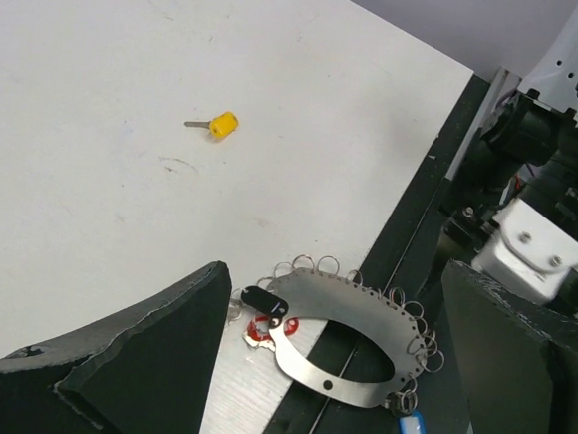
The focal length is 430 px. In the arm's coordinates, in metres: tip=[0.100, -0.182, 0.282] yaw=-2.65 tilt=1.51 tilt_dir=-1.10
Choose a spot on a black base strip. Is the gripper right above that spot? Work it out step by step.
Black base strip: pixel (307, 427)
Spot straight below the gripper: (250, 420)
Offset right in the image: about 0.049 m
Offset up in the image: about -0.002 m
Image right, in the arm's axes = (cos(yaw), sin(yaw)) = (cos(-2.65), sin(-2.65)) = (-0.882, -0.472)
Image up, in the arm's axes = (-sin(yaw), cos(yaw)) = (0.472, -0.882)
Move = offset right * image right + offset up * image up = 0.049 * (-0.882, -0.472) + (-0.002) * (0.472, -0.882) = (-0.044, -0.021) m
New position = tip + move = (0.100, -0.182) + (-0.044, -0.021) = (0.056, -0.203) m
Distance to move = sqrt((-0.044)^2 + (-0.021)^2) = 0.049 m
Lined up (within 0.02 m)? 0.049 >= 0.02, so no
